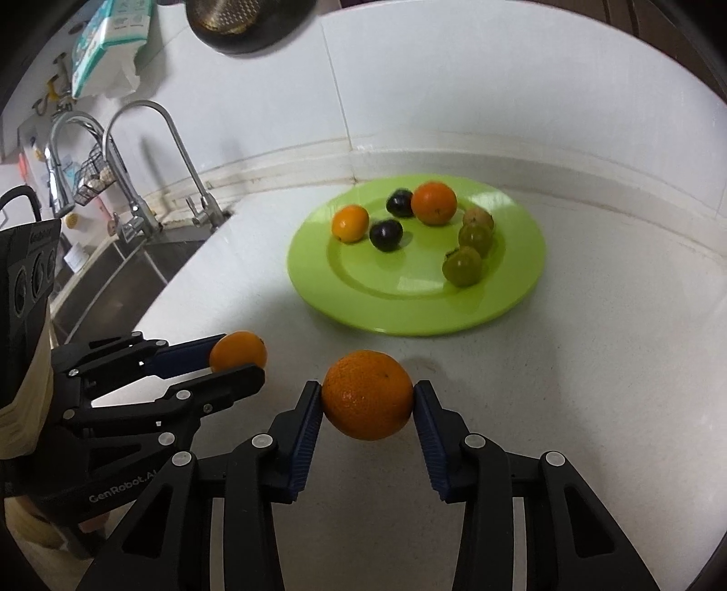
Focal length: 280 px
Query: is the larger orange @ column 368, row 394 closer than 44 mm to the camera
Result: no
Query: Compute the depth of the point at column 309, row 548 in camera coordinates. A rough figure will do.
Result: 104 mm
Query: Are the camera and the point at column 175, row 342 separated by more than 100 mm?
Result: yes
